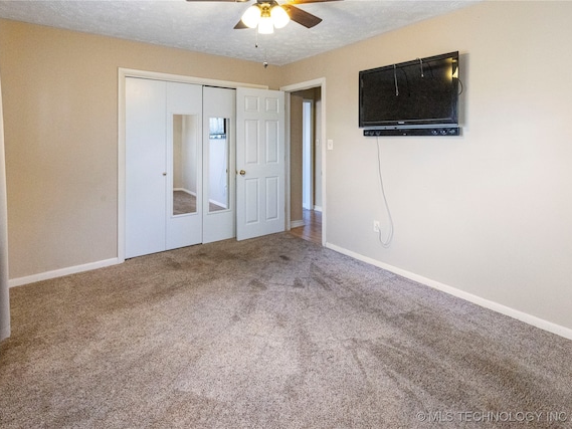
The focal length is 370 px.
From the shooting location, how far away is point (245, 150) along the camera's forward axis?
4865 mm

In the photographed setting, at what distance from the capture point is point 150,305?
2968 millimetres

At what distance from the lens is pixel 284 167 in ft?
17.6

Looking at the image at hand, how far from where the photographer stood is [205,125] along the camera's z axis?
461cm

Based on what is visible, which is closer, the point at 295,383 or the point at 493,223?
the point at 295,383

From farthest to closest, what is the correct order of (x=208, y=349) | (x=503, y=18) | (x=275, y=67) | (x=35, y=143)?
(x=275, y=67) > (x=35, y=143) > (x=503, y=18) > (x=208, y=349)

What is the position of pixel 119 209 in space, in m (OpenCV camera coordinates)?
(-1.82, -0.05, 3.97)

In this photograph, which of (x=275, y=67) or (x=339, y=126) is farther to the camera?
(x=275, y=67)

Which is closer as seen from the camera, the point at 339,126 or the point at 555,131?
the point at 555,131

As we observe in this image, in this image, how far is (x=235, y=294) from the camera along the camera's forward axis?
321cm

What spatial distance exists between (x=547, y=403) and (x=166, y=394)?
1.95 meters

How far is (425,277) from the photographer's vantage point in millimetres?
3517

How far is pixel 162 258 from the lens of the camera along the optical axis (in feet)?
13.7

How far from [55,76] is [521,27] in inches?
156

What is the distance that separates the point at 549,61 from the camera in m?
2.53

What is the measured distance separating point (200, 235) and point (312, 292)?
205 cm

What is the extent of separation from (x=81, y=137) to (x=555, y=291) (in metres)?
4.29

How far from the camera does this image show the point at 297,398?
6.19 feet

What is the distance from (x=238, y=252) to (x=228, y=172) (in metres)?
1.16

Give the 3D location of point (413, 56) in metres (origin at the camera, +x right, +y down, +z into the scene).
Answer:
(1.18, -1.46, 3.42)

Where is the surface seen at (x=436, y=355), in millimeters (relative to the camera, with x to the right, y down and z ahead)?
(933, 871, 2291)

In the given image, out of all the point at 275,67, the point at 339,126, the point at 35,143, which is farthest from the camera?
the point at 275,67

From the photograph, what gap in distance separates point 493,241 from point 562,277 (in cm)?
51
